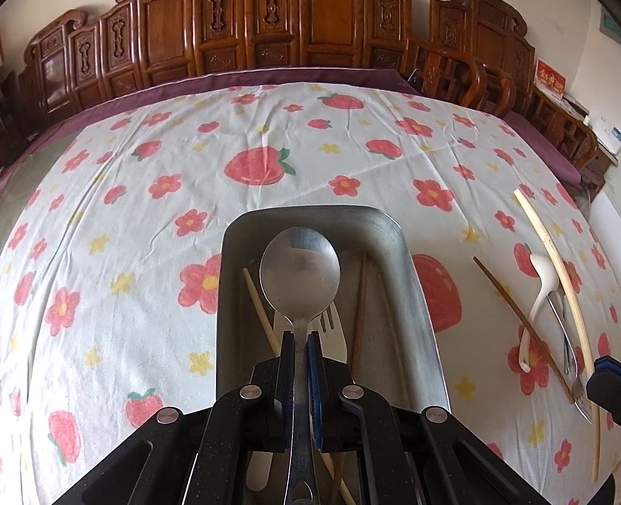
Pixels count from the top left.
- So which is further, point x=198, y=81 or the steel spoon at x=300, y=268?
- It's point x=198, y=81.
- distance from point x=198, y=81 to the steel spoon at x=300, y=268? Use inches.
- Best guess: 41.1in.
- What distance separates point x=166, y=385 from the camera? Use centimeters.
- 15.6cm, roughly.
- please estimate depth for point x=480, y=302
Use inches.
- Maybe 8.2in.
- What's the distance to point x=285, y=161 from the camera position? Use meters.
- Roughly 0.307m from the viewpoint.
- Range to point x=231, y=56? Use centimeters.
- Estimated at 87.3cm.
